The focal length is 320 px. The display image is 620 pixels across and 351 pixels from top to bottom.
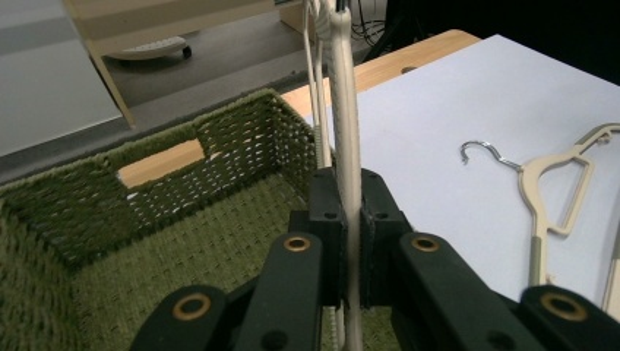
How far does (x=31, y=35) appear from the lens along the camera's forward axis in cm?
99.8

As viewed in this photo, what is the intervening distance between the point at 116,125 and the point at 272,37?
1072 millimetres

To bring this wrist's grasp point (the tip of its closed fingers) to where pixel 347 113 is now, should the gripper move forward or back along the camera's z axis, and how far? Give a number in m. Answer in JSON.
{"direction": "back", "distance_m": 0.030}

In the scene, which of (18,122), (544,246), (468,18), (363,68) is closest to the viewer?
(544,246)

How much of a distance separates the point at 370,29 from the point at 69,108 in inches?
63.55

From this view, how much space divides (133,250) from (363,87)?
454 millimetres

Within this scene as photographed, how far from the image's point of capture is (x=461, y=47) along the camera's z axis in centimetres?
69.7

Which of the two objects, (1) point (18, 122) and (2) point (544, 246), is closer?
(2) point (544, 246)

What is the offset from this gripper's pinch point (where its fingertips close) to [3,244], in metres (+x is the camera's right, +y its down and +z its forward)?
(-0.230, 0.042, 0.113)

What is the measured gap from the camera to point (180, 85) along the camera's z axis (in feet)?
5.273

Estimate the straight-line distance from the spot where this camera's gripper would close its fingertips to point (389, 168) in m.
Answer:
0.331

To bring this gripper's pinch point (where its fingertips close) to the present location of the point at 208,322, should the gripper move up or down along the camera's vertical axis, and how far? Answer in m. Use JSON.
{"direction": "down", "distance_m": 0.018}

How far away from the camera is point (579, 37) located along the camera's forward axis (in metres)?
0.964

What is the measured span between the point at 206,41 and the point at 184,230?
72.91 inches

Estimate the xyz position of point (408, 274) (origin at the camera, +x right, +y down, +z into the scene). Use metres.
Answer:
(0.021, 0.021, 0.067)

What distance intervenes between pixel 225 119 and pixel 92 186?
0.444 ft

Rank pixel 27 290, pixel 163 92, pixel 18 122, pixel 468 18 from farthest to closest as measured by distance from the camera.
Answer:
pixel 163 92 → pixel 468 18 → pixel 18 122 → pixel 27 290

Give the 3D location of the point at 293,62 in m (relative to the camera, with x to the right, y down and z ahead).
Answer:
(-0.096, -0.630, 1.764)

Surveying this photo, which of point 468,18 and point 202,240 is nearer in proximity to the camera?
point 202,240

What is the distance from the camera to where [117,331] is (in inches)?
11.30

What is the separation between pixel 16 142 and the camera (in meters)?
1.132

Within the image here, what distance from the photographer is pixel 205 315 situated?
0.180 ft

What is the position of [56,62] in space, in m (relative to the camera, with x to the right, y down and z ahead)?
(-0.871, -0.388, 1.078)

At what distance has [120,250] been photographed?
0.336 metres

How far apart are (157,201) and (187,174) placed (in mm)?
43

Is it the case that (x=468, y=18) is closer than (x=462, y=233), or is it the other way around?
(x=462, y=233)

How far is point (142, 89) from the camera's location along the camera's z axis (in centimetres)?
157.8
